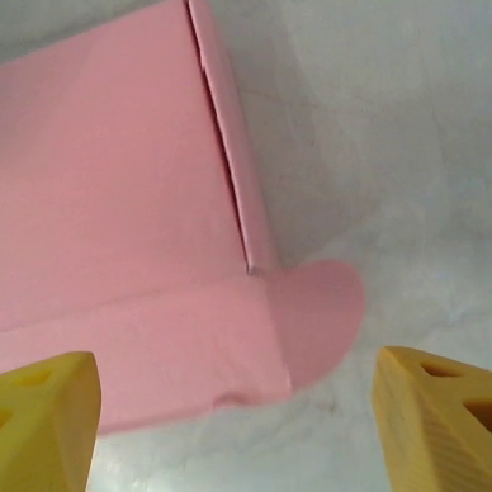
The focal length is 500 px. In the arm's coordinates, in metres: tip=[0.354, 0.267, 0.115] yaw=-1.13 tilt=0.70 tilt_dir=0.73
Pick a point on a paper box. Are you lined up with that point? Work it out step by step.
Paper box: at (67, 203)
Where the gripper would land, going straight down: (282, 345)
Offset right in the image ~ -0.075 m
Offset up in the image ~ 0.047 m
Image right, in the arm's axes = (cos(yaw), sin(yaw)) = (cos(-1.13), sin(-1.13)) = (0.427, -0.904)
Image up, in the arm's axes = (-sin(yaw), cos(yaw)) = (0.904, 0.427)
Move = offset right * image right + offset up * image up = -0.075 * (0.427, -0.904) + 0.047 * (0.904, 0.427) = (0.010, 0.088) m
Target = tip + move = (0.354, 0.267) + (0.010, 0.088) = (0.364, 0.355) m
Length of the move = sqrt(0.010**2 + 0.088**2) = 0.089 m
Lined up (within 0.02 m)? 0.089 >= 0.02, so no
